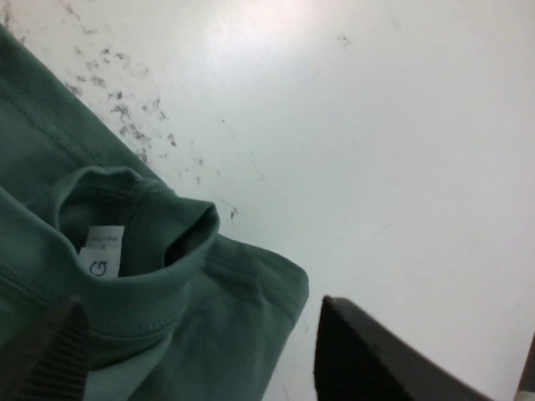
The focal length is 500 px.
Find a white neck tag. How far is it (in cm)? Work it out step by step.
Position in the image: (102, 250)
Opposite edges: (81, 248), (121, 253)
Size in the image = sqrt((121 - 81)**2 + (253 - 248)**2) = 40 px
True size ~ 1.7 cm
Depth = focal length * true size / size in the image = 500 * 1.7 / 40 = 21.2 cm
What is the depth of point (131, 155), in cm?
23.5
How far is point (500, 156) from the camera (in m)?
0.46
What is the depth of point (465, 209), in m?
0.41
